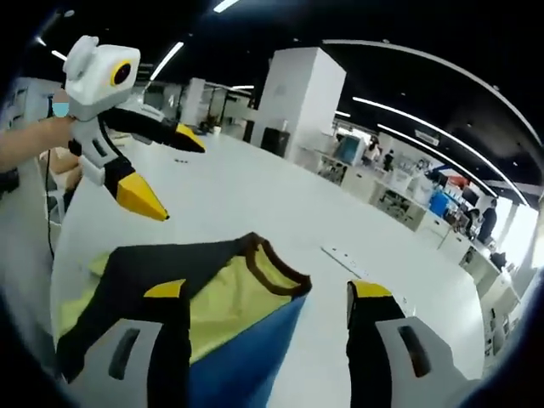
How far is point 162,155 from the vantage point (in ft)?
2.41

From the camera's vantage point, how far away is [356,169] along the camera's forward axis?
6.789 ft

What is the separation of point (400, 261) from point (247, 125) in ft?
12.34

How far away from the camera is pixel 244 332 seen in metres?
0.18

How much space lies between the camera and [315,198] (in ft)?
2.30

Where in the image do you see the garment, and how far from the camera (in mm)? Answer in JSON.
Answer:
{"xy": [212, 290], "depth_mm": 242}

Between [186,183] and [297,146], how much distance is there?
2603mm

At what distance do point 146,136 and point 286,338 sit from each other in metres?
0.30

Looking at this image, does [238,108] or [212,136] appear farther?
[238,108]

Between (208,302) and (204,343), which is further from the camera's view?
(208,302)

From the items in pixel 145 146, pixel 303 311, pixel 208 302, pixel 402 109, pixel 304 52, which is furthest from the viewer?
pixel 402 109

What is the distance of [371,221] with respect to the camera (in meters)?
0.64

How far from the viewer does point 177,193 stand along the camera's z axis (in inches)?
18.56

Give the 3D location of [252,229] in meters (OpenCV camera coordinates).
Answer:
(-0.036, 0.056, 0.420)

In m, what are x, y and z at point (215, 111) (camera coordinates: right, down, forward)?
(-2.385, -4.243, 7.172)

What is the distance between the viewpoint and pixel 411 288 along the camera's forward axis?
0.32 m

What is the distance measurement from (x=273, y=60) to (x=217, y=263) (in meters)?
3.74

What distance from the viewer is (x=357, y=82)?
3.12 m
